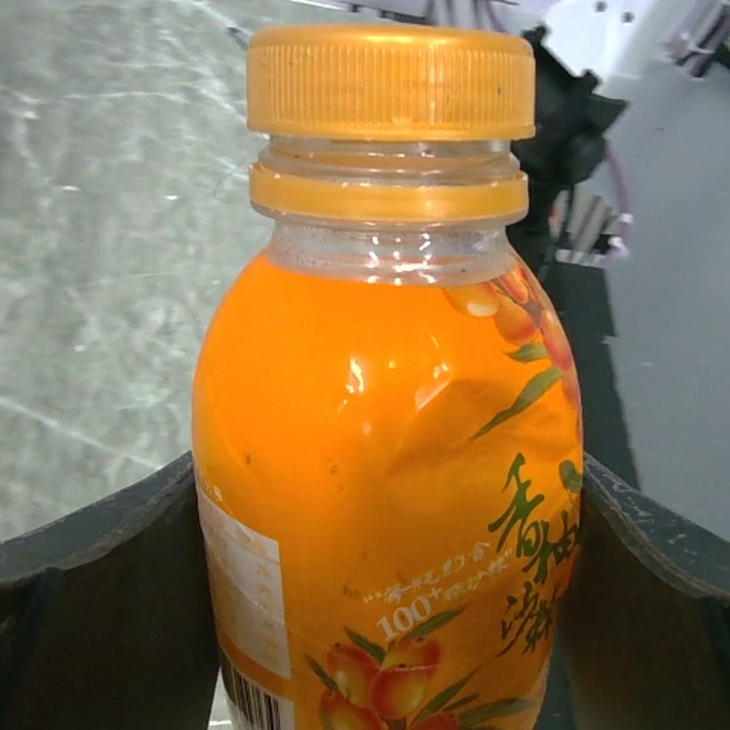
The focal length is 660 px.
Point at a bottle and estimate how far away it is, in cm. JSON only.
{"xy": [387, 396], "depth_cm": 8.1}
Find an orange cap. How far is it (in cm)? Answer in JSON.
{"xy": [390, 82], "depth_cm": 7.4}
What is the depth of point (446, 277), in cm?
8.5
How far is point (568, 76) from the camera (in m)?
0.41
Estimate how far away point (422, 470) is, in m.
0.08
